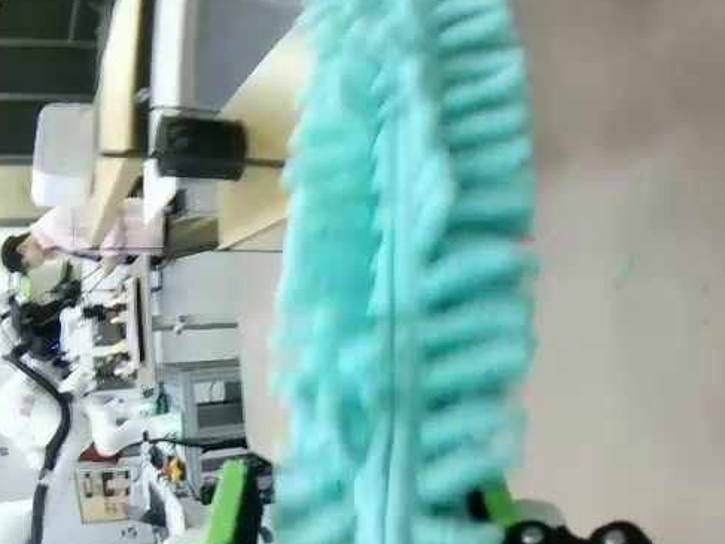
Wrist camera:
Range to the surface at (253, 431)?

Roughly 1088 mm

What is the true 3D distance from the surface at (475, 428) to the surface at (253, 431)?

Roughly 1046 mm

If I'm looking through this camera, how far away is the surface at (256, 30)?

Roughly 2077 mm

